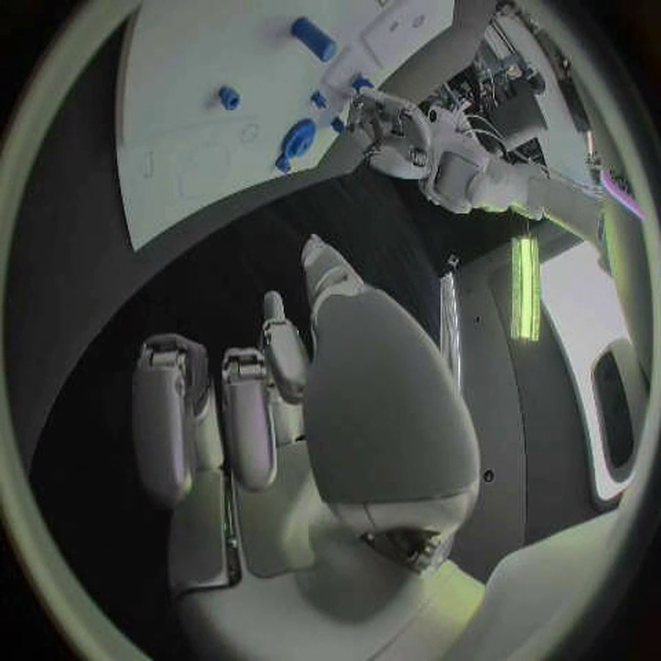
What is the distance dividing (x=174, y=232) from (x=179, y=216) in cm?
4.3

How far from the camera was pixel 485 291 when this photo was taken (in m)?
1.994

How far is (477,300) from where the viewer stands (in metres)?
2.058

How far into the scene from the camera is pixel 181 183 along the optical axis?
13.3 centimetres

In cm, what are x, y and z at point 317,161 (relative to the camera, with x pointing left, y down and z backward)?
(1.9, -31.8, -37.0)

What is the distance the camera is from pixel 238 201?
0.282m

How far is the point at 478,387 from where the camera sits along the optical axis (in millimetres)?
1559

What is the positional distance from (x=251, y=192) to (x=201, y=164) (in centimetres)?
16.7

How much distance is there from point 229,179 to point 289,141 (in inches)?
3.82

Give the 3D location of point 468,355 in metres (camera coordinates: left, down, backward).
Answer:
(-1.719, 0.251, -1.826)

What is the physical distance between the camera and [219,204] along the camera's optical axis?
0.242m

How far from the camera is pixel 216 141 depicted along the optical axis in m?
0.130

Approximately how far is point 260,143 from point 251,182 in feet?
0.222

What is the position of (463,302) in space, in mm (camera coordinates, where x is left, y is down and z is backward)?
(-2010, -323, -2256)

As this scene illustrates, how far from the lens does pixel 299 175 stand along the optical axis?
0.388 metres

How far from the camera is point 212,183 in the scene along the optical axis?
0.578 ft

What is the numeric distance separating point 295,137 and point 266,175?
0.256 ft
